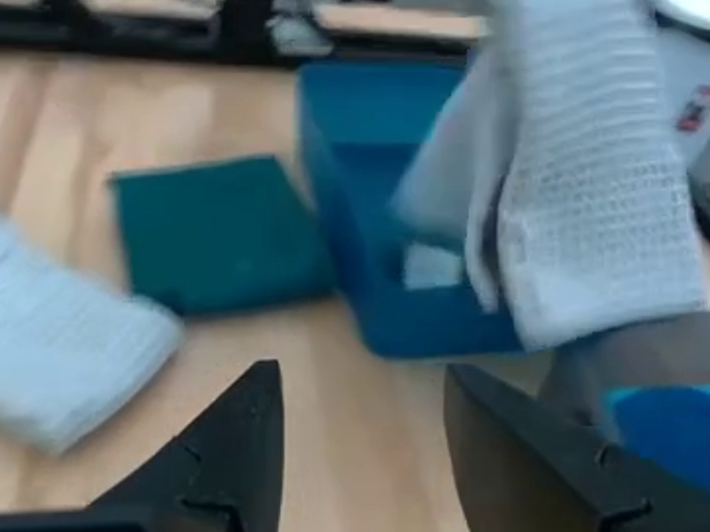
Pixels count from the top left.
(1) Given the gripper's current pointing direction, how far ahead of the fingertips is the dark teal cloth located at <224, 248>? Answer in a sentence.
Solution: Depth-wise, along the approach, the dark teal cloth located at <224, 248> lies in front of the fingers by 28.2 cm.
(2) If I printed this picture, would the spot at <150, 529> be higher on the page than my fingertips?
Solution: No.
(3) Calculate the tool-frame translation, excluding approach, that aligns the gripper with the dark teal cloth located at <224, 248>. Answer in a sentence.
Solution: Aligning the claw with the dark teal cloth located at <224, 248> in the gripper's own frame takes 6.6 cm left and 6.6 cm down.
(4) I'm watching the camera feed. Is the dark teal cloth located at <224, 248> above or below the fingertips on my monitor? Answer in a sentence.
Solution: The dark teal cloth located at <224, 248> appears above the fingertips in the shot.
